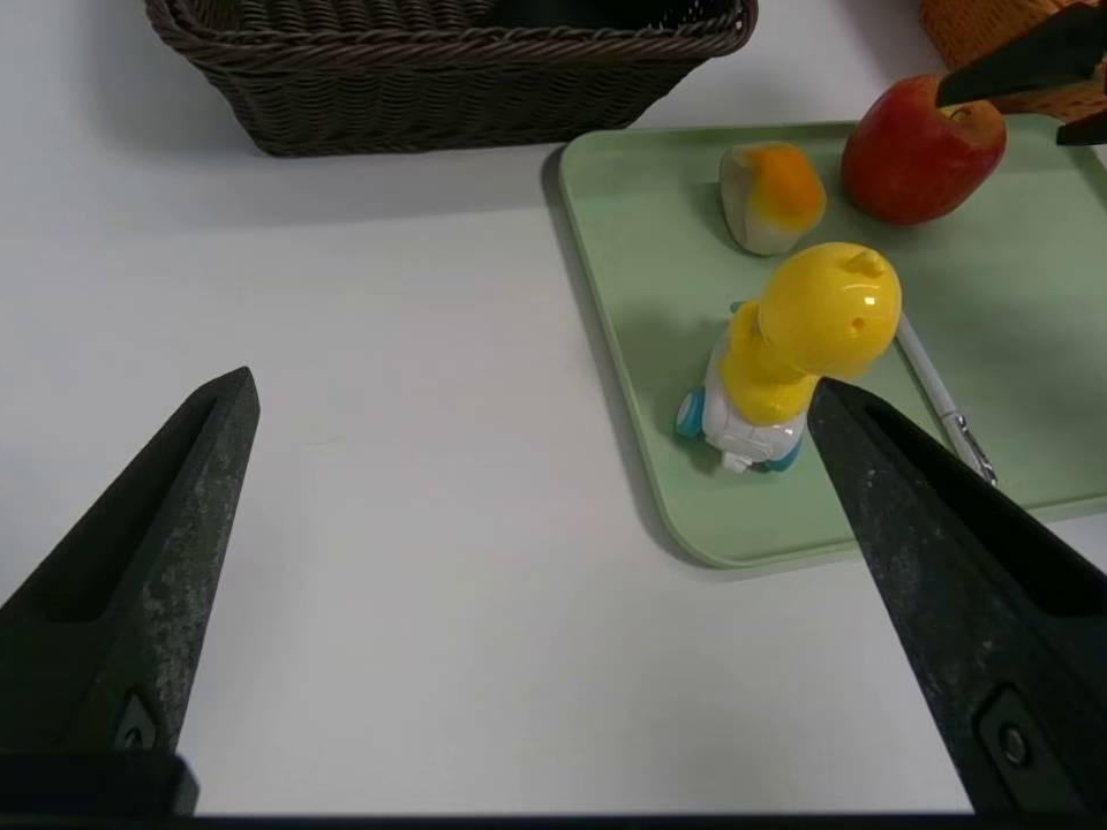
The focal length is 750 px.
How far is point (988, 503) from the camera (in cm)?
9.4
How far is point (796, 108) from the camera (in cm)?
49.4
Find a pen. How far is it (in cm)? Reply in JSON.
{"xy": [918, 361], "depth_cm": 40.4}
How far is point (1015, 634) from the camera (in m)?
0.078
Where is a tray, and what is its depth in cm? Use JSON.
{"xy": [1056, 312], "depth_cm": 44.1}
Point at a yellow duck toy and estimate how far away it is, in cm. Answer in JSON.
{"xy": [811, 332], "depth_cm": 28.6}
